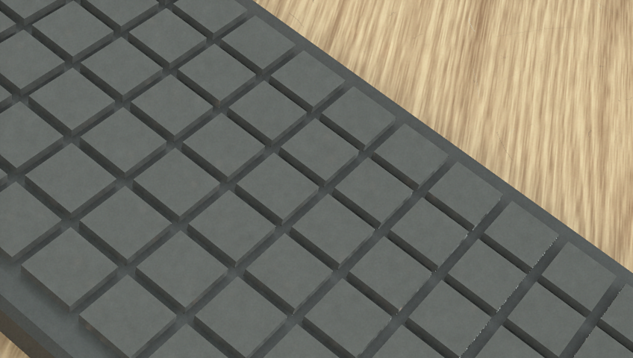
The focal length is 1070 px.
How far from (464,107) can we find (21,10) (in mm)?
140

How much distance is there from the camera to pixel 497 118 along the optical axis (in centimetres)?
34.6

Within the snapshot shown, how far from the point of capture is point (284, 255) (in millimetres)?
272

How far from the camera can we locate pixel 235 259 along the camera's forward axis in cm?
26.7

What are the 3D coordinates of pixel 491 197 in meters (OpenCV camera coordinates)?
(0.049, 0.005, 0.301)

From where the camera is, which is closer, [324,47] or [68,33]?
[68,33]

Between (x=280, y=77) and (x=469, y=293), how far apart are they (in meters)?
0.084

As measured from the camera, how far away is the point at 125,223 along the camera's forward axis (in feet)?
0.875

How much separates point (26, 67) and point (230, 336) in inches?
3.81

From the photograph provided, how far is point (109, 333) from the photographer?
0.247 m

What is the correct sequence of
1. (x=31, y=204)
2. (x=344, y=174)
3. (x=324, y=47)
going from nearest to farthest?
(x=31, y=204) < (x=344, y=174) < (x=324, y=47)

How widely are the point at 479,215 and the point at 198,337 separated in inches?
3.50

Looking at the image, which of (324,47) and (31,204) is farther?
(324,47)

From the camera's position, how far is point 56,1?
30.9cm

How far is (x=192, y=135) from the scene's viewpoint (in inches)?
11.39

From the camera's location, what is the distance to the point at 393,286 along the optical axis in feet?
0.897

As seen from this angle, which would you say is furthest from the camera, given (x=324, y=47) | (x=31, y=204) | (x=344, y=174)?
(x=324, y=47)

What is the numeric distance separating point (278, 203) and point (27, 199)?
64 mm

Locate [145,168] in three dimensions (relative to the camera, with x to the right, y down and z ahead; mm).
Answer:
(-45, -3, 282)

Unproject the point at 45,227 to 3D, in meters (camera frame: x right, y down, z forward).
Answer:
(-0.066, 0.012, 0.260)

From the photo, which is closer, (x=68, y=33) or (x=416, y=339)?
(x=416, y=339)

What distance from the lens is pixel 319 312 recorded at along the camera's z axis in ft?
0.865
